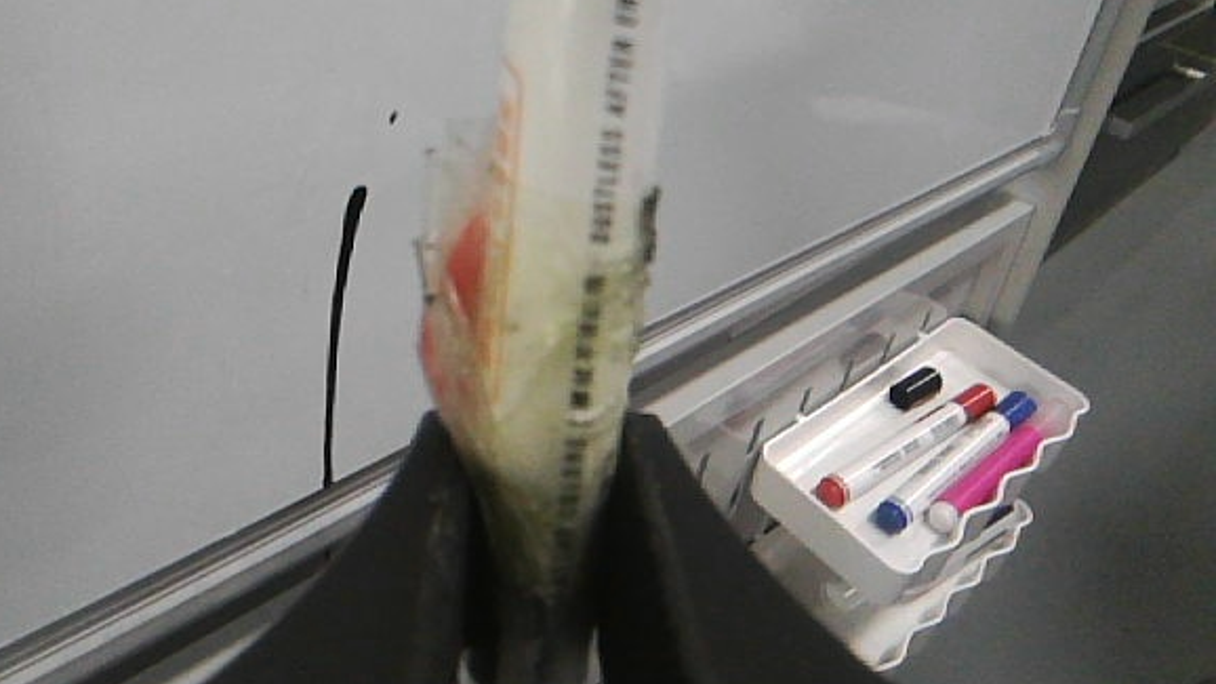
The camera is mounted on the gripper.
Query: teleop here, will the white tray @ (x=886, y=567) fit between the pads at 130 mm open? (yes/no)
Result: yes
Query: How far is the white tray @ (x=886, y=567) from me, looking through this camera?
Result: Depth: 468 mm.
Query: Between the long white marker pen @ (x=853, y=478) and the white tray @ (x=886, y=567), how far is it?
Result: roughly 56 mm
